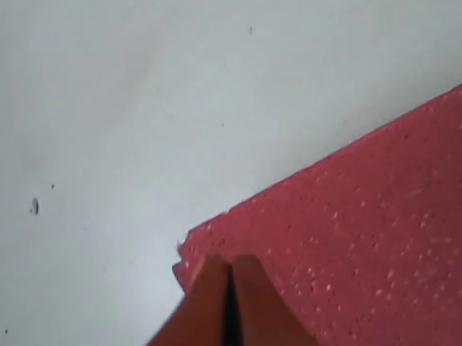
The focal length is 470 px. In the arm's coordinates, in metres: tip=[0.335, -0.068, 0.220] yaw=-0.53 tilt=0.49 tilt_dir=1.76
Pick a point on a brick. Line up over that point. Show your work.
Brick: at (378, 276)
Where the gripper would land: (310, 229)
Offset right in the image ~ 0.034 m
Offset up in the image ~ -0.021 m
Image right, in the arm's axes = (cos(yaw), sin(yaw)) = (cos(-0.53), sin(-0.53)) = (0.863, -0.506)
Image up, in the arm's axes = (-sin(yaw), cos(yaw)) = (0.506, 0.863)
Move = offset right * image right + offset up * image up = 0.034 * (0.863, -0.506) + (-0.021) * (0.506, 0.863) = (0.019, -0.035) m
New position = tip + move = (0.335, -0.068) + (0.019, -0.035) = (0.354, -0.103) m
Distance to move = sqrt(0.019**2 + (-0.035)**2) = 0.040 m
Lined up before the move (within 0.02 m)? 0.040 >= 0.02, so no
